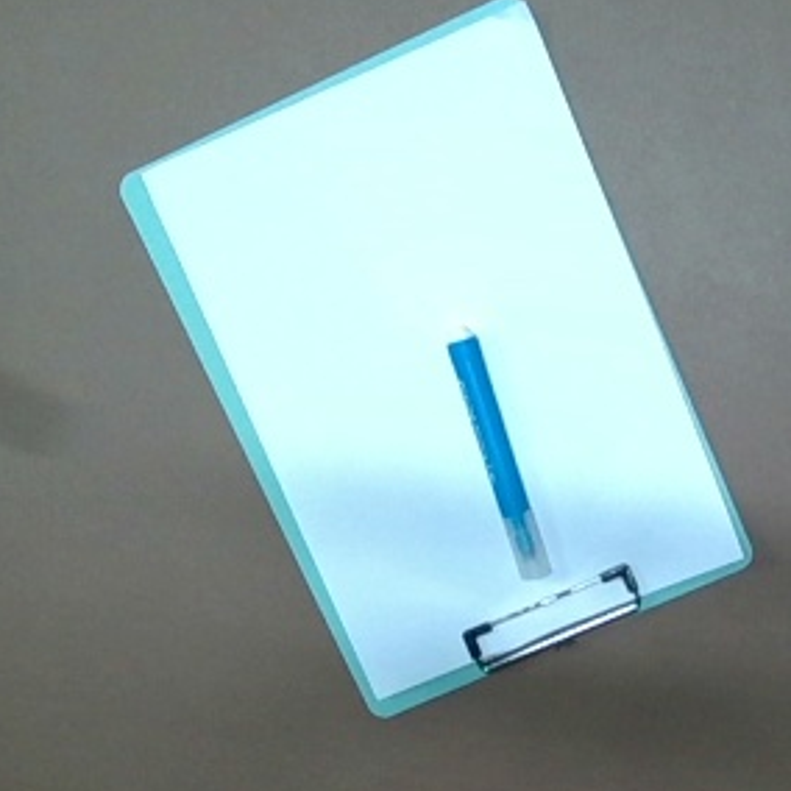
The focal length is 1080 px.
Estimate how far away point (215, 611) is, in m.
0.58
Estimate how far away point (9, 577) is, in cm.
57.6
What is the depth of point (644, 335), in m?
0.55
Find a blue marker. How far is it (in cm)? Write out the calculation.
Position in the image: (466, 352)
Edge pixels: (460, 337), (538, 578)
Apparent span = sqrt((538 - 460)^2 + (578 - 337)^2) = 253 px
Real span: about 13.1 cm
Distance from the camera = focal length * real span / apparent span = 1080 * 13.1 / 253 = 55.9 cm
